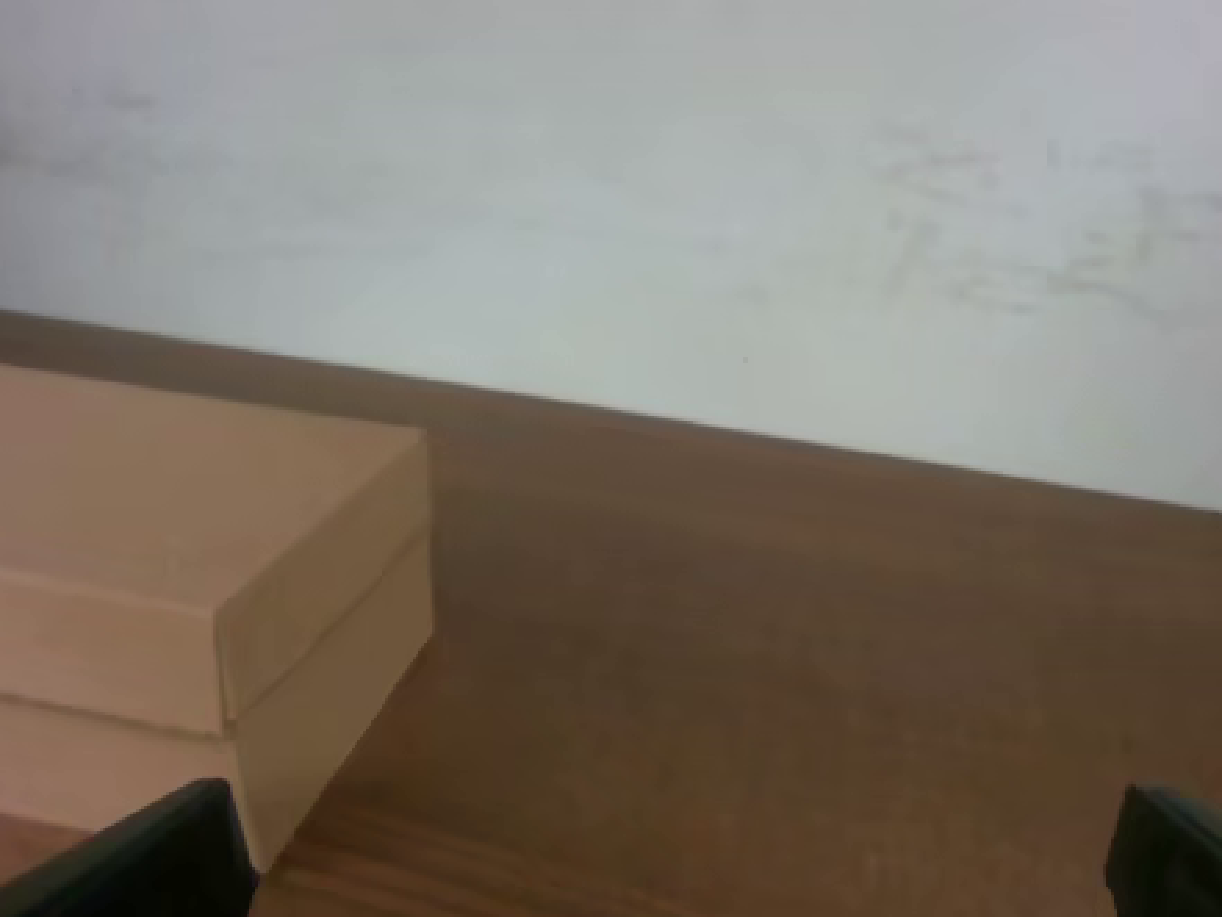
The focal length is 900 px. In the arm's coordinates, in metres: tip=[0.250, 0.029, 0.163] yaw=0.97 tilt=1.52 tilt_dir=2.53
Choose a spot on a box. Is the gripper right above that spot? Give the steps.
Box: pixel (123, 605)
Spot straight below the gripper: below the picture
Error right in the picture: about -0.143 m
Error up in the picture: about 0.127 m
Picture right, in the arm's axes = (cos(yaw), sin(yaw)) = (cos(0.97), sin(0.97)) = (0.565, 0.825)
Picture up, in the arm's axes = (-sin(yaw), cos(yaw)) = (-0.825, 0.565)
Move = error right * picture right + error up * picture up = -0.143 * (0.565, 0.825) + 0.127 * (-0.825, 0.565) = (-0.186, -0.046) m
New position = tip + move = (0.250, 0.029) + (-0.186, -0.046) = (0.064, -0.017) m
Distance to move = sqrt((-0.186)^2 + (-0.046)^2) = 0.192 m
Lined up (within 0.02 m)? 0.192 >= 0.02, so no
